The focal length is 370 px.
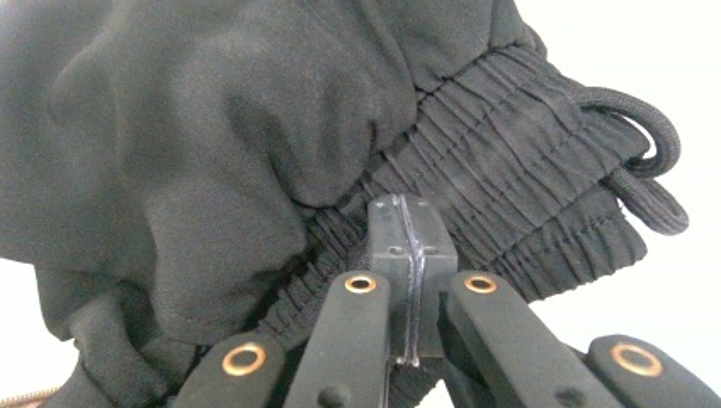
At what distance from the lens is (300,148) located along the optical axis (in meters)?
0.118

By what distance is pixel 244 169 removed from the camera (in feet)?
0.374

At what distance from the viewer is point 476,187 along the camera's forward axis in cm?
11.6

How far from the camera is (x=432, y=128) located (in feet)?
0.413

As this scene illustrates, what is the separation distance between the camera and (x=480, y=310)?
0.065m

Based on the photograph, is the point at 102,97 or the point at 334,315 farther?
the point at 102,97

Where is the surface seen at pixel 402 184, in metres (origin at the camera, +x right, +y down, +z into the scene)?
(0.015, -0.007, 0.132)

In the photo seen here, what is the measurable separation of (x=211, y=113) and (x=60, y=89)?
2.57 inches

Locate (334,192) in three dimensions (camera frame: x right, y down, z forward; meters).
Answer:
(-0.009, -0.004, 0.135)

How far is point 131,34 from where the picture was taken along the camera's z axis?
10.3 centimetres

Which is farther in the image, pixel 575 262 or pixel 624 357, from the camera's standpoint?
pixel 575 262

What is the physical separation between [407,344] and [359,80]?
0.076 metres

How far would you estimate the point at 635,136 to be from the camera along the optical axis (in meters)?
0.108

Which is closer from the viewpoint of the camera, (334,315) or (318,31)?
(334,315)

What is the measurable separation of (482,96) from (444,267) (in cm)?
6.3

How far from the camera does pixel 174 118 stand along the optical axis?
4.14 inches

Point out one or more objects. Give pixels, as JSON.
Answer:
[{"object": "drawstring", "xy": [665, 131]}]

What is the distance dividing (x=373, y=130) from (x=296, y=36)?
3.9 cm
